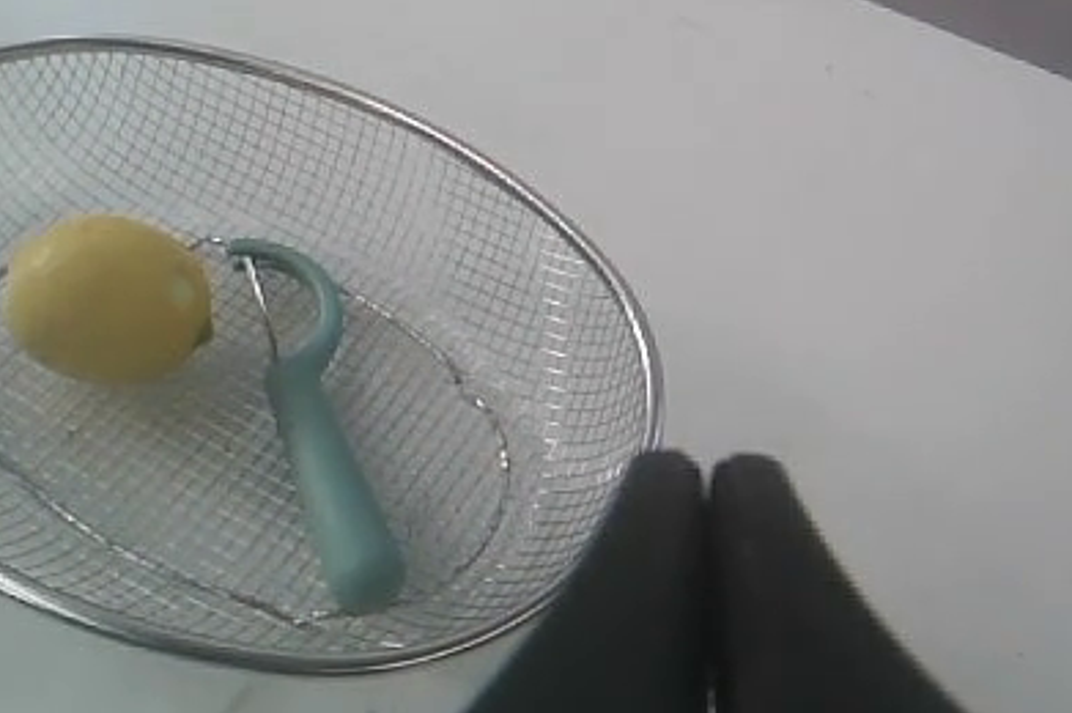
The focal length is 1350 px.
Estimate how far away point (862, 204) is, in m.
0.630
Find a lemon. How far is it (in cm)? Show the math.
Pixel: (105, 297)
Edges: (106, 215), (106, 382)
Size in the image = 382 - 215 = 167 px
Real size ≈ 5.7 cm
Depth = focal length * real size / size in the image = 1350 * 5.7 / 167 = 46.1 cm
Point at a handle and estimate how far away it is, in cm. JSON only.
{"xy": [355, 544], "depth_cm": 43.4}
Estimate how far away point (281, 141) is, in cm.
53.1
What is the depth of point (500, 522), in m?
0.479
